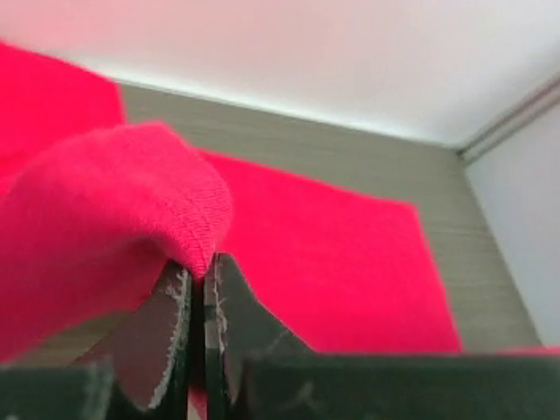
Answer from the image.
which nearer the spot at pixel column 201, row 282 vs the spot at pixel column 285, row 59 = The spot at pixel column 201, row 282.
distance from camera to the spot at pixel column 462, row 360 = 37mm.
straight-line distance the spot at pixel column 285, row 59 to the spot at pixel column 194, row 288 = 606mm.
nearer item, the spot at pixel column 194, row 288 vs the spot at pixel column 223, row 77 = The spot at pixel column 194, row 288.
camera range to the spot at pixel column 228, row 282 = 121mm.
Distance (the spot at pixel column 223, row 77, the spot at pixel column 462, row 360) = 688mm.
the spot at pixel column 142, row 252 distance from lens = 140mm.
